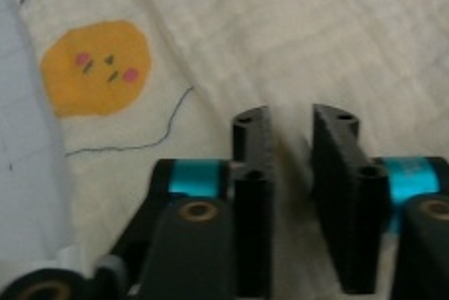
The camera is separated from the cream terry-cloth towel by 5 in.
